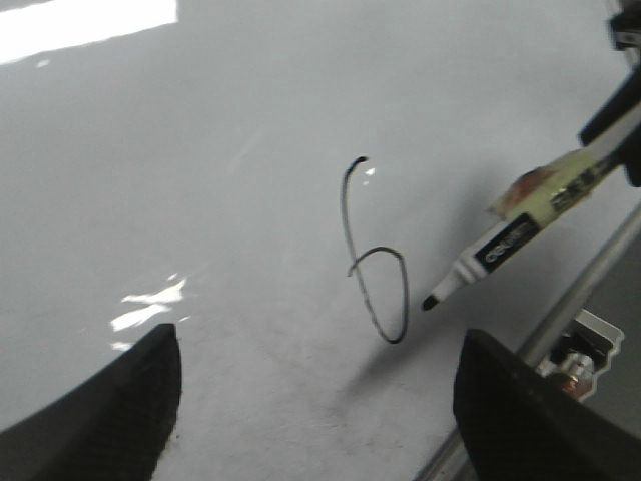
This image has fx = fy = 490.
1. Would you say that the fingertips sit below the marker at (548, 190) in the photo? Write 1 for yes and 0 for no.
1
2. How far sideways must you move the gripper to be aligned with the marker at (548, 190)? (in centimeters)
right by 10.9 cm
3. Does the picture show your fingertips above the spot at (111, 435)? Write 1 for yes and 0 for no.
1
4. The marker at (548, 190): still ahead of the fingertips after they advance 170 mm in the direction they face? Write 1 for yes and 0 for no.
0
